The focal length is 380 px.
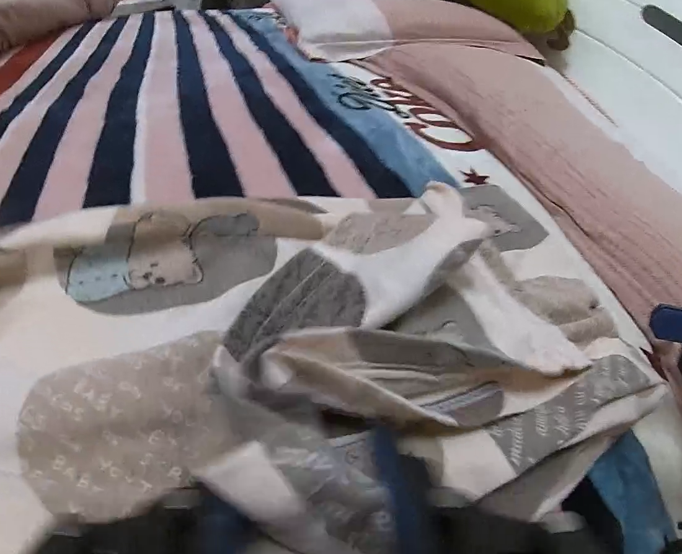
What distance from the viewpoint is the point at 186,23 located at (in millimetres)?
642

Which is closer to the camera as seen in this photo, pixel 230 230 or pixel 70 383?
pixel 70 383

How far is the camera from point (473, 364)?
0.127m

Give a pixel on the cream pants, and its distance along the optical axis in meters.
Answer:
(118, 344), 0.127 meters

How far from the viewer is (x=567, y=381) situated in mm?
143

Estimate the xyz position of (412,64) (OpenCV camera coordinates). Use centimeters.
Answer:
(11.0, -31.8, 49.6)

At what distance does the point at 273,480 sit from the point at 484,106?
1.510 feet

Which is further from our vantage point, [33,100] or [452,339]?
[33,100]

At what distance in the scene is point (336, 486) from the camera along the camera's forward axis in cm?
8.7

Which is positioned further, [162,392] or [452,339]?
[452,339]

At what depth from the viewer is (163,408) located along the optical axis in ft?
0.351

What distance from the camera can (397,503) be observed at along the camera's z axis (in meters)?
0.081

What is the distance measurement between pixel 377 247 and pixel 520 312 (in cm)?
7.2

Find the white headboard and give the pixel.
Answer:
(656,35)

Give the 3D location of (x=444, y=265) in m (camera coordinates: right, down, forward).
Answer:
(0.041, -0.005, 0.148)

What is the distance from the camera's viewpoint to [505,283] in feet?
0.571

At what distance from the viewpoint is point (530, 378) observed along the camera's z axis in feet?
0.444

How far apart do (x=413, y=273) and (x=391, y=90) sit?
43.9 cm

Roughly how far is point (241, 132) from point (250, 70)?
202 mm
